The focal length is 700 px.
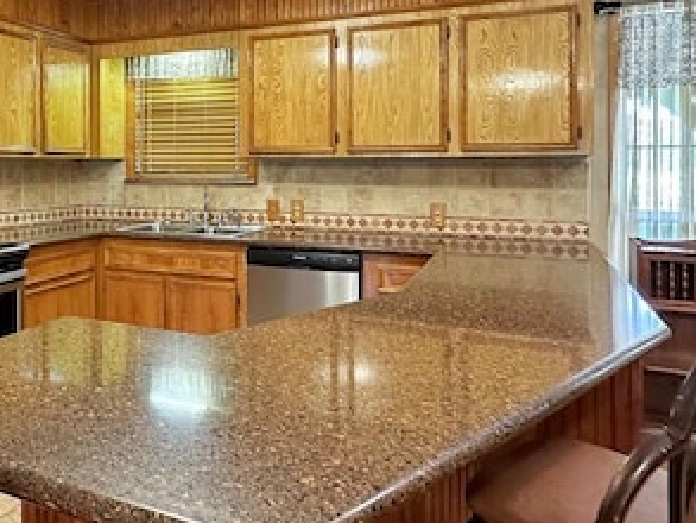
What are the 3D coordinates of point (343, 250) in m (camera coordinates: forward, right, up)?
(3.54, -0.04, 0.06)

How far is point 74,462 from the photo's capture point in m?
0.85

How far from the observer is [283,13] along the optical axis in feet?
12.7

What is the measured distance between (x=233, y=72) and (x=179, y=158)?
0.67 meters

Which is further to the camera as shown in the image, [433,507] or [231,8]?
[231,8]

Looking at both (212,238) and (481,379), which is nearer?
(481,379)

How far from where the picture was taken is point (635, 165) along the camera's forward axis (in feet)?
12.5

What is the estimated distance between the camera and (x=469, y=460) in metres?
1.00

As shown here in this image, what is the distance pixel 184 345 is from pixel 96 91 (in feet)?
11.2

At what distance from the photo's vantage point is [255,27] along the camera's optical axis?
394 cm

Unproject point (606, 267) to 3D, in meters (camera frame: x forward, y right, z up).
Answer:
(2.78, 0.90, 0.00)

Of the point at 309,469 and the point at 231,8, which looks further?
the point at 231,8

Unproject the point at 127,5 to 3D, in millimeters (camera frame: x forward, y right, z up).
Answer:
(4182, -1405, 1632)

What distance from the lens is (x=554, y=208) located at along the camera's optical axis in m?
3.90

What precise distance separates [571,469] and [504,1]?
8.45 ft

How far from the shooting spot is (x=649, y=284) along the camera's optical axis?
361cm

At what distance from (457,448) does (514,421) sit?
15 centimetres

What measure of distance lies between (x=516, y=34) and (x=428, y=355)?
2548mm

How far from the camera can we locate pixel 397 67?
12.2 ft

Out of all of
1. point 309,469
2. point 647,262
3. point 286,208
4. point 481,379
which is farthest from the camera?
point 286,208

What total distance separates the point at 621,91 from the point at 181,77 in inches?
97.0

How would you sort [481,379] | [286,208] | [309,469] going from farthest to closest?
[286,208]
[481,379]
[309,469]

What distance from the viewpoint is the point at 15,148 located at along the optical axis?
3.60 m
